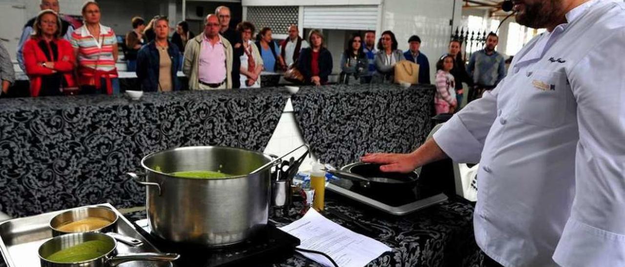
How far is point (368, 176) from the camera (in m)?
1.486
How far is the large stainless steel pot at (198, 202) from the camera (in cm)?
100.5
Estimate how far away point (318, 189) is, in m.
1.454
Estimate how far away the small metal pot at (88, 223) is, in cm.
115.2
